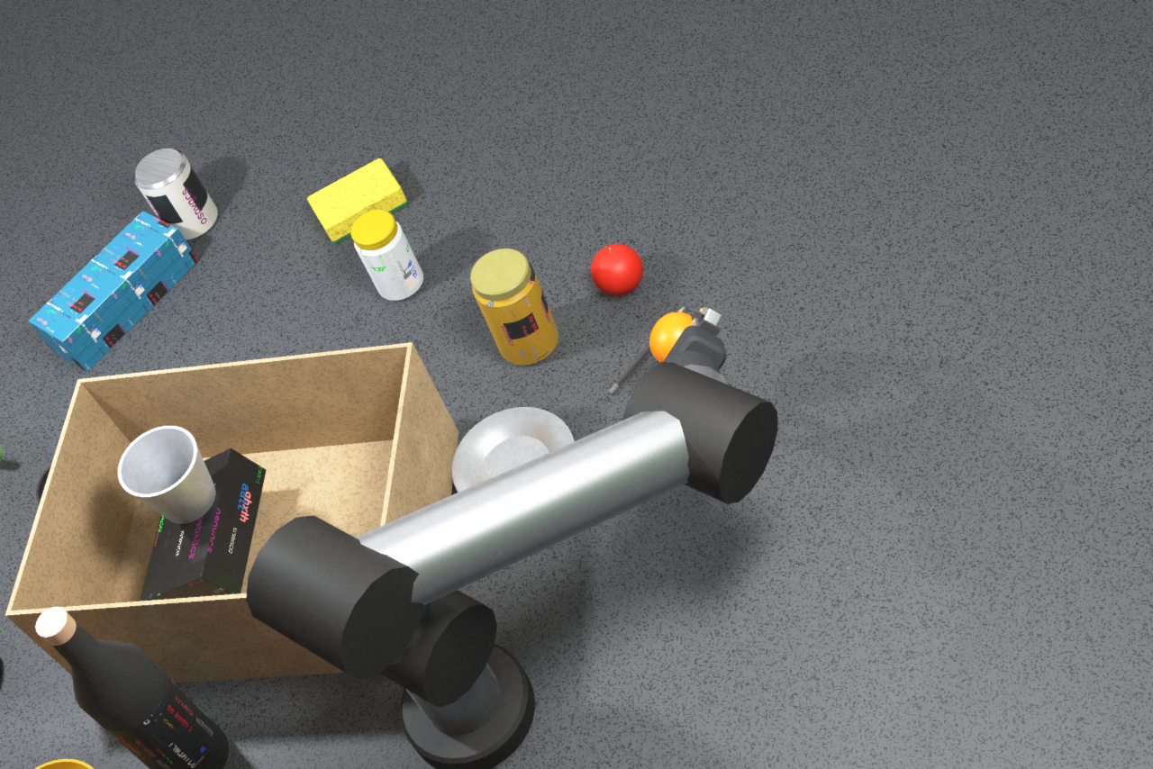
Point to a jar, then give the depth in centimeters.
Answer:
(386, 255), 186.4 centimeters

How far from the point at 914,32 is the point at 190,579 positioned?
1.139 metres

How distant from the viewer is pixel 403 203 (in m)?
2.027

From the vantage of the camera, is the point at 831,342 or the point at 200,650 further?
the point at 831,342

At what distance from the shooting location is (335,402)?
174.5 centimetres

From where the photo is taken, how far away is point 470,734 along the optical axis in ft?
4.958

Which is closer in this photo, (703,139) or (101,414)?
(101,414)

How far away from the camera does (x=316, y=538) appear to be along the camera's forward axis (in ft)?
4.228

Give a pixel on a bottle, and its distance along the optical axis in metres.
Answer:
[134, 699], 1.447 metres

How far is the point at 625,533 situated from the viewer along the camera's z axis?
1.649 m

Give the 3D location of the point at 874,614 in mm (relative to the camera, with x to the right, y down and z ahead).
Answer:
(295, 228, 1523)

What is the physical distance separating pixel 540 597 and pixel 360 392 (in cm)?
31.3

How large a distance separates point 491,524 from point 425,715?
29.5 centimetres

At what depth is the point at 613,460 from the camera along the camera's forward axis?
4.498 feet

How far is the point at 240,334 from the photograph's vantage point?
1.966 meters

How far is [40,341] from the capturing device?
2047 mm

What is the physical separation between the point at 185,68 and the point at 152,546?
865 millimetres

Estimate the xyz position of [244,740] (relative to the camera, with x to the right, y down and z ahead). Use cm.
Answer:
(-34.7, 37.2, 160.9)

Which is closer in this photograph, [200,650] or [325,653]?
[325,653]
